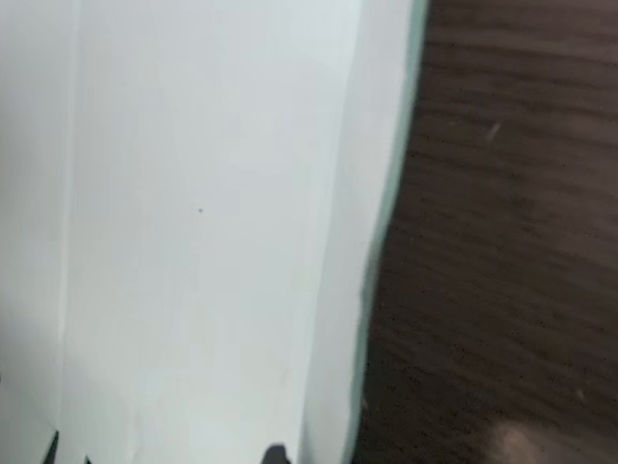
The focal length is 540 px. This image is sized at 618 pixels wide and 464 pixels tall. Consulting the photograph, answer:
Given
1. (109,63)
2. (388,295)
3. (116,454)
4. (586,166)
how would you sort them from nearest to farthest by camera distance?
1. (586,166)
2. (388,295)
3. (109,63)
4. (116,454)

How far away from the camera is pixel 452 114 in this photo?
0.301 feet

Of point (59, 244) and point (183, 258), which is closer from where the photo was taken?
point (183, 258)

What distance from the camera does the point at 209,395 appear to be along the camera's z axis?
0.406 ft

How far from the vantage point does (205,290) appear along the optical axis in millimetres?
118

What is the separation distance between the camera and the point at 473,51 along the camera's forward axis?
88mm

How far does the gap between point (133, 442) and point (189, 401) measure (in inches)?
1.13

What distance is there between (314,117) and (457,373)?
1.97 inches

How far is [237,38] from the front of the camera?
9.9 centimetres

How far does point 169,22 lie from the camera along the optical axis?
0.365ft

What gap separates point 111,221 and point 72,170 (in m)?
0.02

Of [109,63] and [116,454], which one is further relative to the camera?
[116,454]

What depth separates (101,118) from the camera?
13.3cm

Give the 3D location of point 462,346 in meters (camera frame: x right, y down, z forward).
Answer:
(0.027, 0.018, 0.099)

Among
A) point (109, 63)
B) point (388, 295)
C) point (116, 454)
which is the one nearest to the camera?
point (388, 295)

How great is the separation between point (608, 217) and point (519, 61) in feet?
0.09

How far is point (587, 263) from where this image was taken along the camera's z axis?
8.4cm

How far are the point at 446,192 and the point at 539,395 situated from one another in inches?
1.35

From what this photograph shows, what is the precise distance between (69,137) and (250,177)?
0.223ft

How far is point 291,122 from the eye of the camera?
0.10 meters

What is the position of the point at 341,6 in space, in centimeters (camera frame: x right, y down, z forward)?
(0.5, -3.6, 8.8)

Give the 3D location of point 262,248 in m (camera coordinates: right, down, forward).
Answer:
(-0.009, 0.002, 0.107)

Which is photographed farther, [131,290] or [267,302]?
[131,290]
